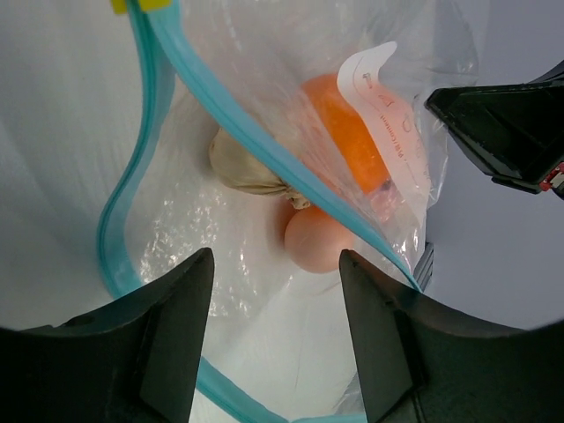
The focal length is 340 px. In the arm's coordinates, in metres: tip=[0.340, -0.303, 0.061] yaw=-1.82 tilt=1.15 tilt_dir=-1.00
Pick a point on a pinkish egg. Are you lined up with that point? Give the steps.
Pinkish egg: pixel (315, 239)
Spot straight below the gripper: (198, 244)
Gap right in the image ≈ 0.073 m
Gap up in the image ≈ -0.006 m
Image right, in the arm's axes = (cos(yaw), sin(yaw)) = (cos(-1.82), sin(-1.82)) = (-0.247, -0.969)
Image up, in the arm's axes = (-sin(yaw), cos(yaw)) = (0.969, -0.247)
Move = gap right · image right + gap up · image up = 0.073 · (-0.247, -0.969) + (-0.006) · (0.969, -0.247) = (-0.024, -0.069) m
New position = tip + move = (0.340, -0.303) + (-0.024, -0.069) = (0.316, -0.372) m
Length of the move = √((-0.024)² + (-0.069)²) = 0.073 m
Lined up (within 0.02 m)? 0.073 ≥ 0.02, so no
